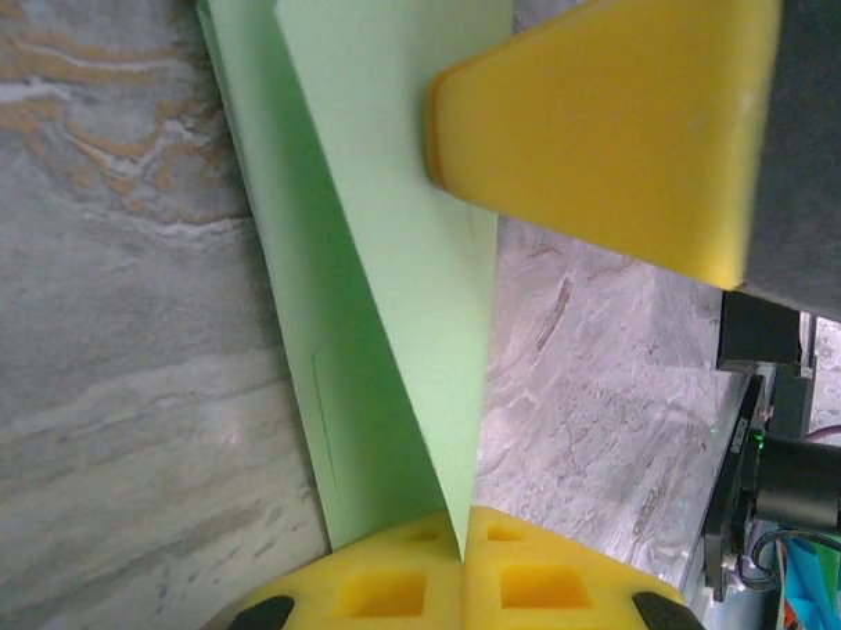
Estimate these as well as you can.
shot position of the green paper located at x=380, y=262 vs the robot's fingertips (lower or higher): higher
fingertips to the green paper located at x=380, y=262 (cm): 5.1
